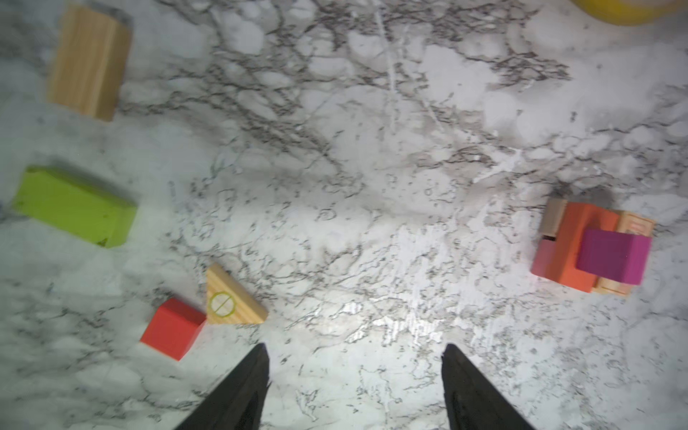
<question>Work out how far the tower @ (x=581, y=245) is from the camera's viewpoint. Answer in a sentence.</question>
<answer>The tower @ (x=581, y=245) appears at a camera distance of 7.1 inches.</answer>
<question>Find the distance between the tan block @ (x=89, y=61) and the camera. Answer in a sentence.</question>
<answer>In camera coordinates, the tan block @ (x=89, y=61) has a depth of 6.0 inches.</answer>
<question>Measure how far the tower @ (x=581, y=245) and the tan block @ (x=89, y=61) are from each other. Answer in a sentence.</question>
<answer>The actual distance between the tower @ (x=581, y=245) and the tan block @ (x=89, y=61) is close to 14.1 inches.</answer>
<question>Measure the straight-line distance from the pink block @ (x=612, y=254) to the lime green block @ (x=74, y=206). Answer in a sentence.</question>
<answer>In the real scene, the pink block @ (x=612, y=254) and the lime green block @ (x=74, y=206) are separated by 14.1 inches, point to point.</answer>
<question>Depth to the pink block @ (x=612, y=254), please. Answer in a sentence.</question>
<answer>From the viewpoint of this photo, the pink block @ (x=612, y=254) is 6.3 inches away.</answer>
<question>Estimate the distance from the camera to the red cube @ (x=173, y=327). Answer in a sentence.</question>
<answer>The z-distance from the camera to the red cube @ (x=173, y=327) is 6.8 inches.</answer>
<question>how far is the tan triangle @ (x=230, y=301) from the red cube @ (x=173, y=327) in real life
Answer in a sentence.</question>
<answer>The segment joining the red cube @ (x=173, y=327) and the tan triangle @ (x=230, y=301) has a length of 1.7 inches.</answer>
